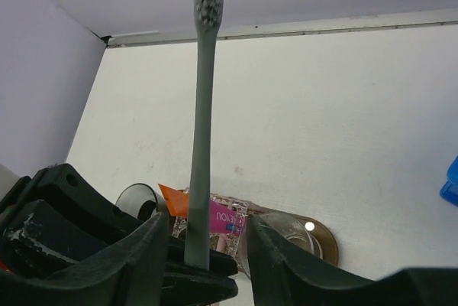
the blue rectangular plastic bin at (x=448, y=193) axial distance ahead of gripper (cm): 13.7
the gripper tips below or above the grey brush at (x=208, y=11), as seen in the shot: below
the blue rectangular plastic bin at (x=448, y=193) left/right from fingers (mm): right: 284
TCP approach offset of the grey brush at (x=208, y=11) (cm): 2.5
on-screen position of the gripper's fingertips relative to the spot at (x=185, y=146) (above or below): below
